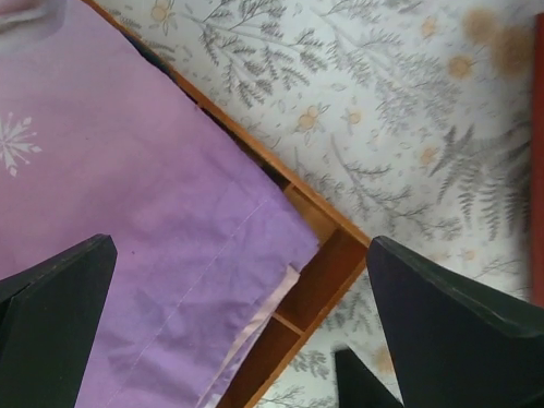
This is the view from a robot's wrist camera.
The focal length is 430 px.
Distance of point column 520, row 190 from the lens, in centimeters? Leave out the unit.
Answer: 41.2
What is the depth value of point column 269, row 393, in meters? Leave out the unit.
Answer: 0.379
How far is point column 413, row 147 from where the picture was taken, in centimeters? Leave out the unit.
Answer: 37.3
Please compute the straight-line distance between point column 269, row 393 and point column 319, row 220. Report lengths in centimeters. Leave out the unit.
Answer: 16.1
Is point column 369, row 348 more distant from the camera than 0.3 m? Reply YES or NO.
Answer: YES.
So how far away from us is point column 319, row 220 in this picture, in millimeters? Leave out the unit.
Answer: 356
